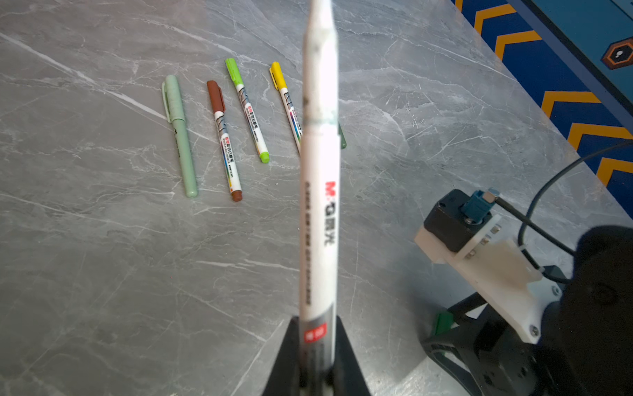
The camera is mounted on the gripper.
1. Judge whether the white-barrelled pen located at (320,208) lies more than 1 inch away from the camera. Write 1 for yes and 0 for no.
1
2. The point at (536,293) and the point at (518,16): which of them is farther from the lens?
The point at (518,16)
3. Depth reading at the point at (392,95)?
14.2 inches
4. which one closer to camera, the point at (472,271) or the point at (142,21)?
The point at (472,271)
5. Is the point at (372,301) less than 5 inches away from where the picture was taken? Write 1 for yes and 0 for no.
0
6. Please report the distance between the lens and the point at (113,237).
7.7 inches
